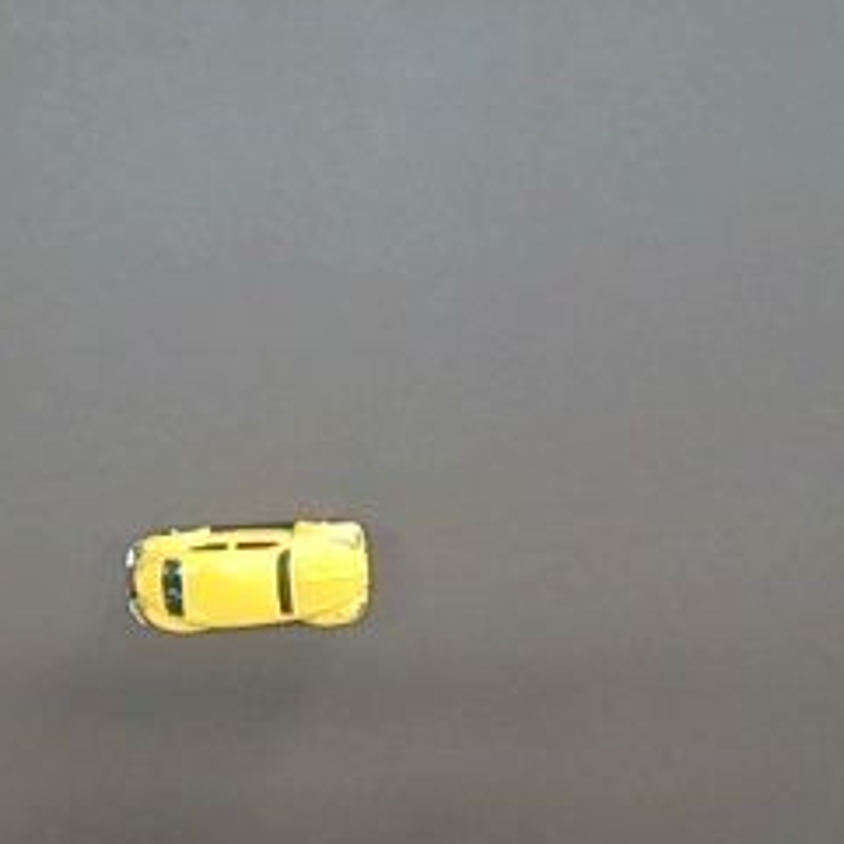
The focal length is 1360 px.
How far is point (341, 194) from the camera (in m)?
0.601
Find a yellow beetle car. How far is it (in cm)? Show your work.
Pixel: (197, 579)
Edge pixels: (127, 582), (368, 570)
Apparent span = √((368 - 127)² + (582 - 570)²) = 241 px
Actual span ≈ 10.8 cm
Depth = focal length × actual span / apparent span = 1360 × 10.8 / 241 = 60.9 cm
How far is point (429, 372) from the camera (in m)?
0.614
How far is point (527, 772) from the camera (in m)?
0.645
